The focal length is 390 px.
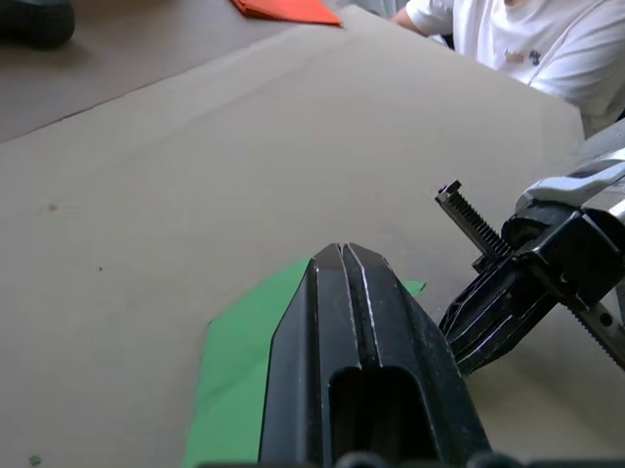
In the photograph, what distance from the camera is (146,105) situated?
291mm

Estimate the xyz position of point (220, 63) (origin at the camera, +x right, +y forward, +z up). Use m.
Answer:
(-0.088, 0.367, 0.163)

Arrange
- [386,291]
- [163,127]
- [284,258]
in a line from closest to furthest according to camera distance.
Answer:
[386,291], [284,258], [163,127]

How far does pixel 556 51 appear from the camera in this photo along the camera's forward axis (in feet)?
2.47

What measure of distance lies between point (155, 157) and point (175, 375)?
150mm

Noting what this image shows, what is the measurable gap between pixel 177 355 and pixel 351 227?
13.3cm

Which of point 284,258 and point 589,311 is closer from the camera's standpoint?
point 589,311

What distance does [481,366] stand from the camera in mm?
190

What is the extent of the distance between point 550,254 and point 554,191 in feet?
0.14

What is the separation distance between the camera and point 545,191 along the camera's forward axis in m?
0.20

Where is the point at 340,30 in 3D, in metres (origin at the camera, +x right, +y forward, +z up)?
(0.039, 0.534, 0.283)

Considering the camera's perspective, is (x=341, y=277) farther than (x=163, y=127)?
No

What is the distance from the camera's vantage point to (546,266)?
0.17 meters

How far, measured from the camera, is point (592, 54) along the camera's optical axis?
0.70 m

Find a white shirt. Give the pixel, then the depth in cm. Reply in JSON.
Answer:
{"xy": [518, 40], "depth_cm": 78.9}

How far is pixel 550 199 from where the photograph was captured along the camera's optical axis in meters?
0.20

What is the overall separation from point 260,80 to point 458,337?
28.7 centimetres

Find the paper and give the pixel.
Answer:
(235, 370)

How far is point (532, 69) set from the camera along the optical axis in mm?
792
